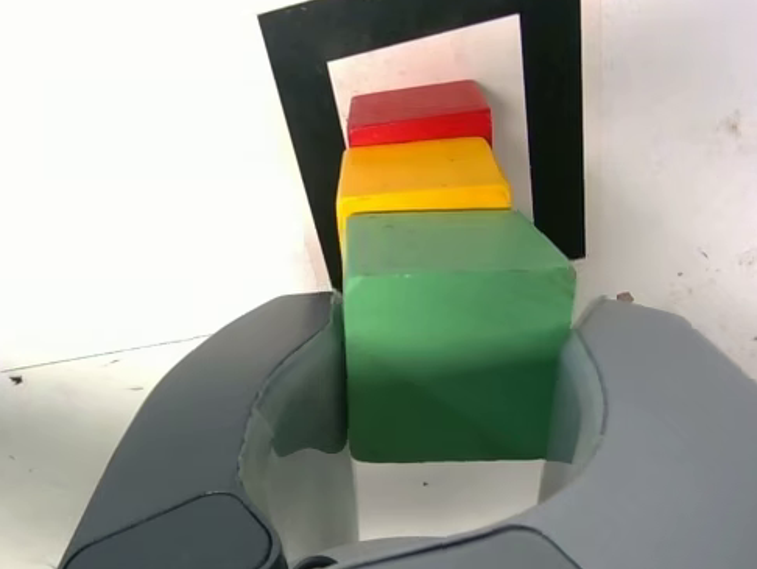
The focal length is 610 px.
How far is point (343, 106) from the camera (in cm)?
20.3
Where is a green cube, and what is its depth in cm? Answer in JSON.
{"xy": [458, 298], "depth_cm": 9.8}
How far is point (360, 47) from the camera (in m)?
0.19
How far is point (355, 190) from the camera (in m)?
0.14
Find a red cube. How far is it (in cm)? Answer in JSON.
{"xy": [438, 111], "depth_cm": 17.0}
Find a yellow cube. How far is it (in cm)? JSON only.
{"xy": [424, 175], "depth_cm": 14.6}
